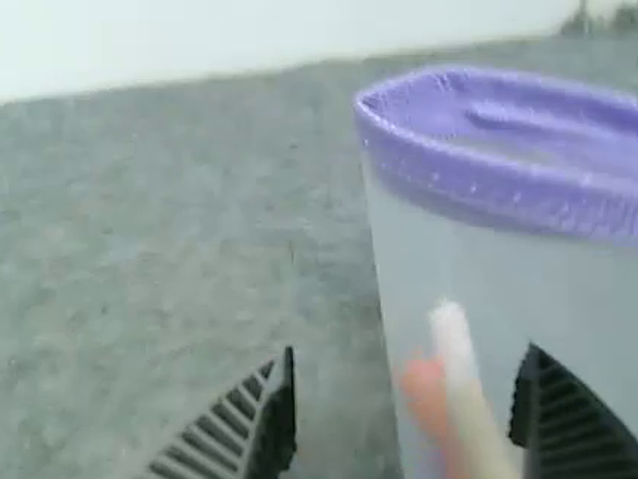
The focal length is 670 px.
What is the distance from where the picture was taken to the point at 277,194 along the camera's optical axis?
0.44m

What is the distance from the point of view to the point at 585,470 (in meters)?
0.09

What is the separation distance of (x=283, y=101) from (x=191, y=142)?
0.288ft

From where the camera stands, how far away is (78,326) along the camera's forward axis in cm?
34.3

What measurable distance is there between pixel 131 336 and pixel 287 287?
0.09 metres

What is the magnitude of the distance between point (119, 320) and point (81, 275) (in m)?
0.04

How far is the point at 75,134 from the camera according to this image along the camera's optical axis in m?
0.45

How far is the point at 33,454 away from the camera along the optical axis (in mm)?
292

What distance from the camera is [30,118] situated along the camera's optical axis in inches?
17.93

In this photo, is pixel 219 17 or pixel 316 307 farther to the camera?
pixel 219 17

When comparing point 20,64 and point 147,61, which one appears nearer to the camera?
point 20,64

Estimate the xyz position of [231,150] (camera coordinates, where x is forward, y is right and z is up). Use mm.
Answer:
(462, -60, 60)

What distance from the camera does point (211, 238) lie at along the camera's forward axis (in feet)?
1.31

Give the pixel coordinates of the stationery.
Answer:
(454, 409)

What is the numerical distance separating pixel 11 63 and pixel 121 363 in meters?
0.23

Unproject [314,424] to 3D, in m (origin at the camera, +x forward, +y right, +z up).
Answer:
(0.320, -0.002, -0.089)

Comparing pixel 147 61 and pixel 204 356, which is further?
pixel 147 61

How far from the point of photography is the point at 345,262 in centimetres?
40.0
